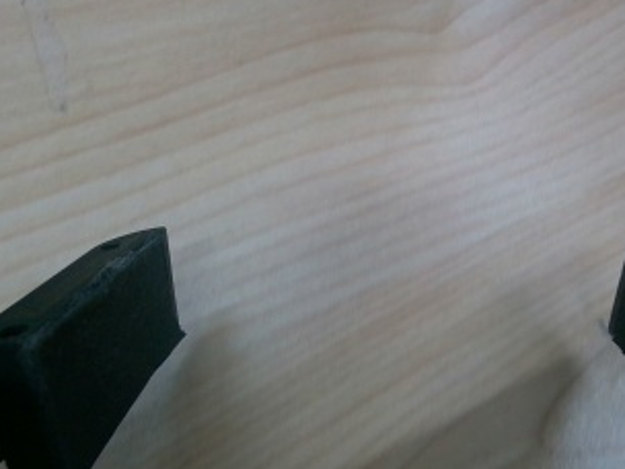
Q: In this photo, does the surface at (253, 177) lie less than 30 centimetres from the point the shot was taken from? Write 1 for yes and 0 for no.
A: 1
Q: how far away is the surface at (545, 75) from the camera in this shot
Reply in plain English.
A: I'd estimate 14 centimetres.
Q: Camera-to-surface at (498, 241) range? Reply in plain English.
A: It's 11 centimetres away.
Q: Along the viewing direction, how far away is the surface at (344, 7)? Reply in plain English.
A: Its depth is about 15 centimetres.
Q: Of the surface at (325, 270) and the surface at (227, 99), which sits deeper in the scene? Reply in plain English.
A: It's the surface at (227, 99).
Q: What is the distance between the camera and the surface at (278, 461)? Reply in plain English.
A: Looks like 10 centimetres.
